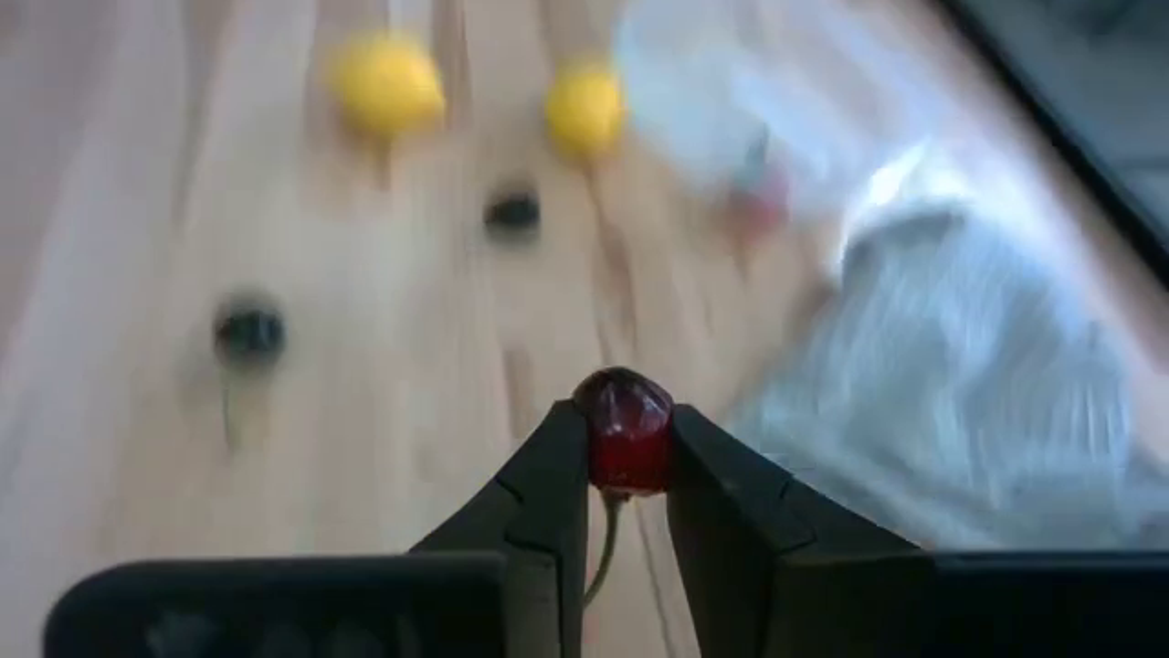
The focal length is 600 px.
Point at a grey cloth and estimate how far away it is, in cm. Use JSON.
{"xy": [943, 408], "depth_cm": 24.0}
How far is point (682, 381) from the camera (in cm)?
26.0
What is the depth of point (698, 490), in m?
0.083
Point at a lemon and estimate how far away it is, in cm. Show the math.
Pixel: (388, 84)
Opposite edges: (370, 34), (402, 132)
Apparent size = sqrt((402 - 370)^2 + (132 - 34)^2) = 103 px
Actual size ≈ 4.6 cm
Depth = focal length * actual size / apparent size = 600 * 4.6 / 103 = 26.8 cm
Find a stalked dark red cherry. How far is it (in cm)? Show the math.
Pixel: (623, 403)
Opposite edges: (623, 368), (623, 492)
Apparent size = 492 - 368 = 124 px
Actual size ≈ 2.2 cm
Depth = focal length * actual size / apparent size = 600 * 2.2 / 124 = 10.6 cm
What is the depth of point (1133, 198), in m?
0.379
